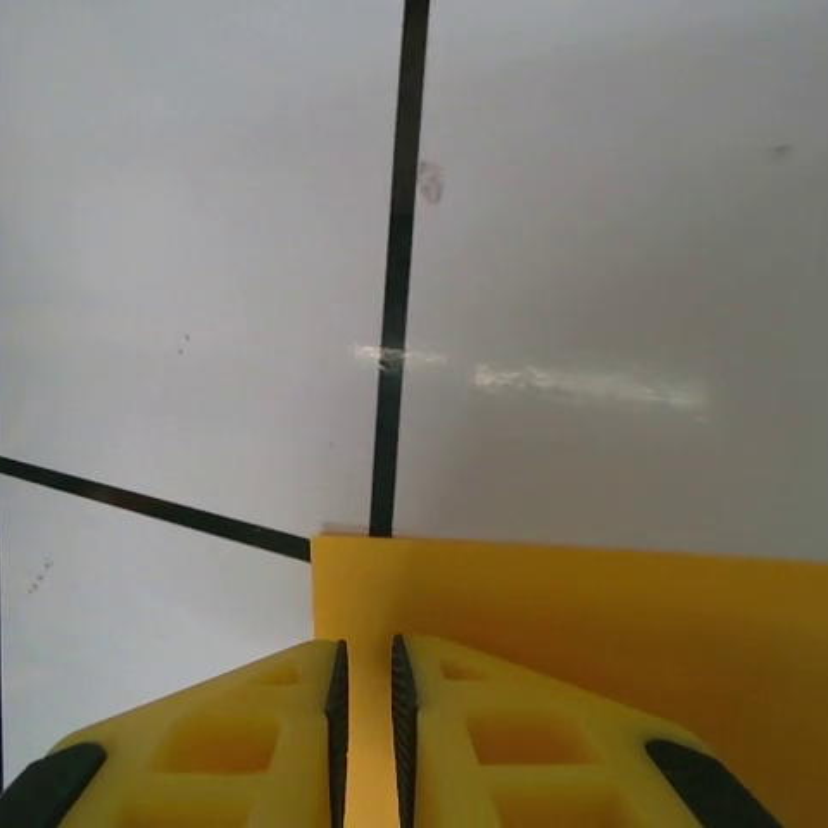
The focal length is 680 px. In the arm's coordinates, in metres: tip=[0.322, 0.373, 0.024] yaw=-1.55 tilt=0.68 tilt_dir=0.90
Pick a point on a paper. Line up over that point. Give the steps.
Paper: at (633, 639)
Spot straight below the gripper: (404, 649)
Error right in the picture ≈ 0.032 m
Error up in the picture ≈ 0.007 m
Picture right, in the arm's axes = (cos(yaw), sin(yaw)) = (cos(-1.55), sin(-1.55)) = (0.021, -1.000)
Picture up, in the arm's axes = (-sin(yaw), cos(yaw)) = (1.000, 0.021)
Move = error right × picture right + error up × picture up = 0.032 × (0.021, -1.000) + 0.007 × (1.000, 0.021) = (0.008, -0.032) m
New position = tip + move = (0.322, 0.373) + (0.008, -0.032) = (0.330, 0.341) m
Length of the move = √(0.008² + (-0.032)²) = 0.033 m
Already lined up (within 0.02 m)? 0.033 ≥ 0.02, so no
